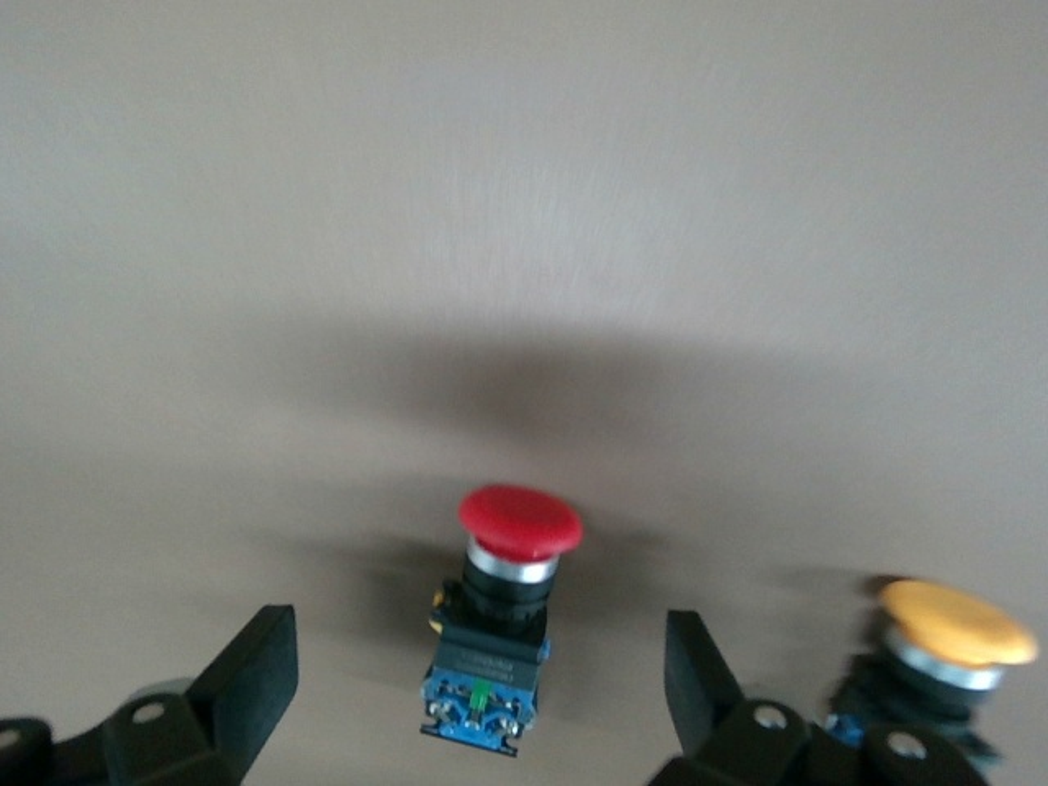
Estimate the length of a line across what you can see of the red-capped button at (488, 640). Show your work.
Physical size: about 8.2 cm
Opposite edges: (463, 742), (527, 490)
Apparent size = sqrt((527 - 463)^2 + (742 - 490)^2) = 260 px
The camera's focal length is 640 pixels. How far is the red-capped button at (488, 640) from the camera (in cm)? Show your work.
Depth = focal length * physical size / apparent size = 640 * 8.2 / 260 = 20.2 cm
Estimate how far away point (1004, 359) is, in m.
0.199
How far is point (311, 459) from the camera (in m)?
0.219
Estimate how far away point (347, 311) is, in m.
0.211
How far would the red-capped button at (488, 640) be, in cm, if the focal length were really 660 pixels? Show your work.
Depth = focal length * physical size / apparent size = 660 * 8.2 / 260 = 20.8 cm
